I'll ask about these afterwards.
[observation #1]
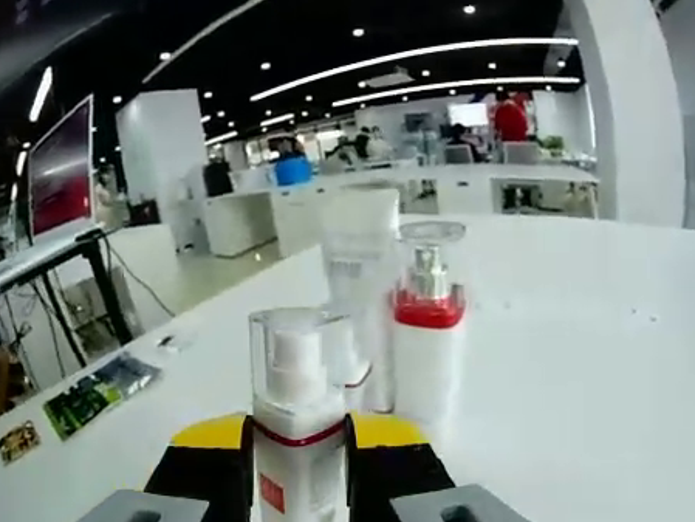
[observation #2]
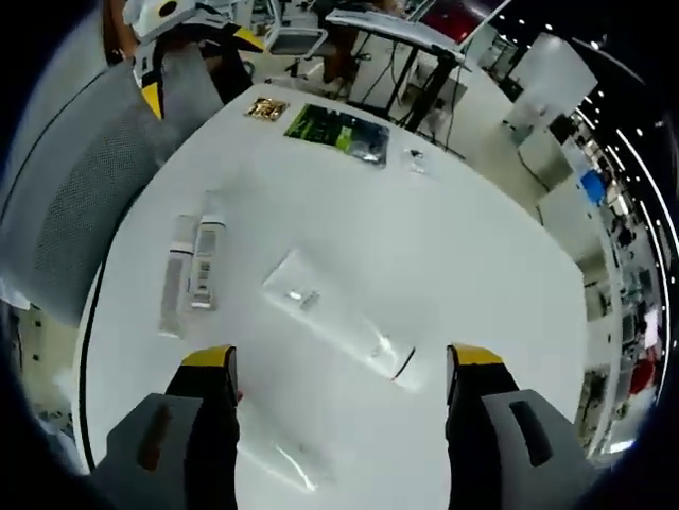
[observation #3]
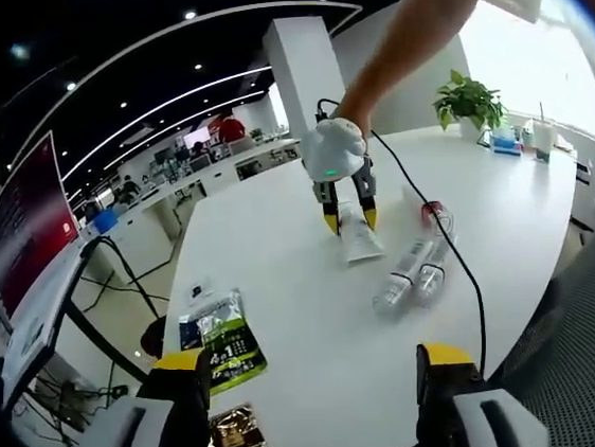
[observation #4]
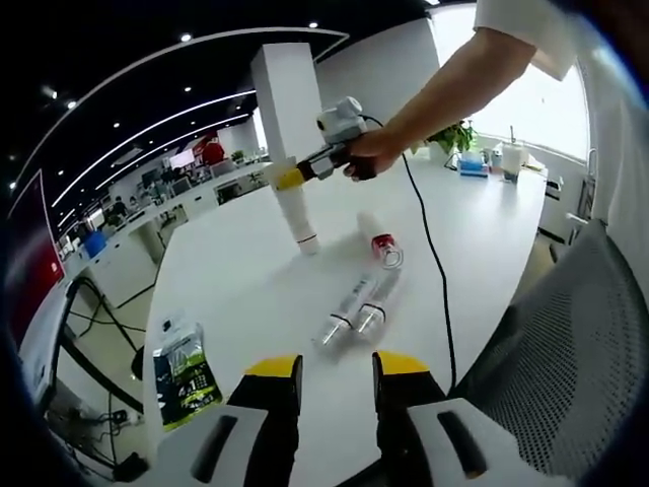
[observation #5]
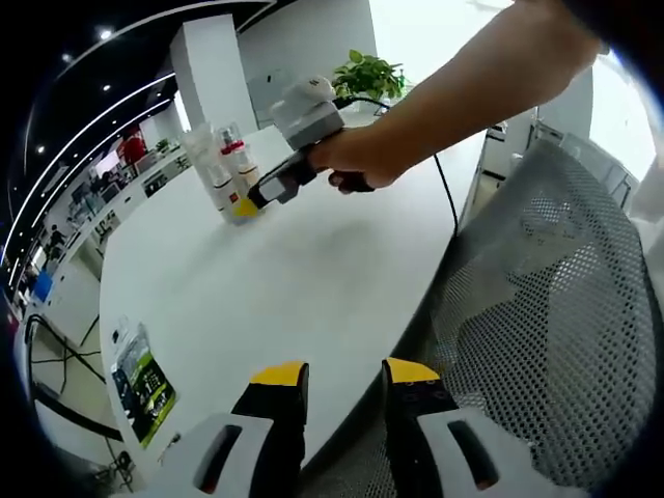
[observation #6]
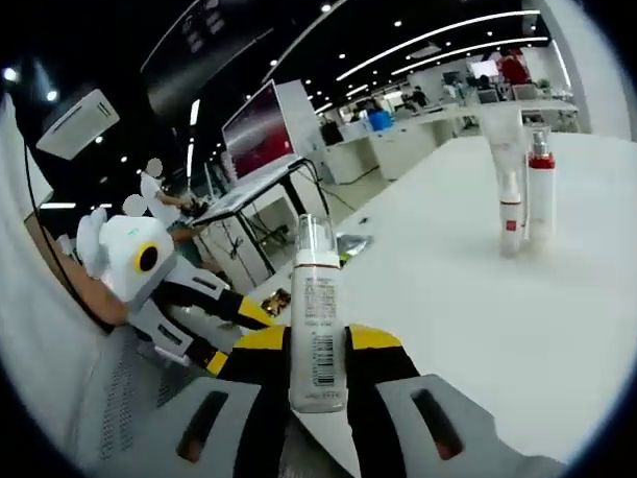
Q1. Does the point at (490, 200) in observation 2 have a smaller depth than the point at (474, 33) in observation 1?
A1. yes

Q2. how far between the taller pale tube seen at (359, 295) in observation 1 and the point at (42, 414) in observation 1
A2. 0.42 metres

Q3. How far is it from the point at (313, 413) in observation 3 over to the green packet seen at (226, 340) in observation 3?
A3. 0.14 metres

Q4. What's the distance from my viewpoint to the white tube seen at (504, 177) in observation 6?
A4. 0.19 metres

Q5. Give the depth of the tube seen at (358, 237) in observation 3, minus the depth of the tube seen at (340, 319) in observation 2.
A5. 0.11 metres

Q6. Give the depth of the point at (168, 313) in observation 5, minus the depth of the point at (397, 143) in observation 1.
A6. -4.99 metres

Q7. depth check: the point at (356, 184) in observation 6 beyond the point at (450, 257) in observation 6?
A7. yes

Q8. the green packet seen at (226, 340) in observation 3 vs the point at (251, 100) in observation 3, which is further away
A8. the point at (251, 100) in observation 3

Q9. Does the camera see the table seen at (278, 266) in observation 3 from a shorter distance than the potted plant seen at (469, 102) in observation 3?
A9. yes

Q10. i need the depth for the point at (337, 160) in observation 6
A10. 3.56 metres

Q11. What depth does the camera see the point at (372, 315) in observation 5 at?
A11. 0.20 metres

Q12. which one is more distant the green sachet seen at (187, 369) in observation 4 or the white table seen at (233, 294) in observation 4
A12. the white table

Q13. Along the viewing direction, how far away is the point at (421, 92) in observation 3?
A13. 2.12 metres

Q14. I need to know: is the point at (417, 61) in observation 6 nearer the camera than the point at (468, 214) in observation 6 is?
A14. no

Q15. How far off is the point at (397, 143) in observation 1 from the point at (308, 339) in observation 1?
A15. 5.56 metres

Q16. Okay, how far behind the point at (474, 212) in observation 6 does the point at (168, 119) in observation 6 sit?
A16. 0.23 metres

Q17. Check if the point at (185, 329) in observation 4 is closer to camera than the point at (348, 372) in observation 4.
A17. no

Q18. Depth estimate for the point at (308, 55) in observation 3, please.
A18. 2.23 metres

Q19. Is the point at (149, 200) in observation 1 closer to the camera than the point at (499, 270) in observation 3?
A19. no

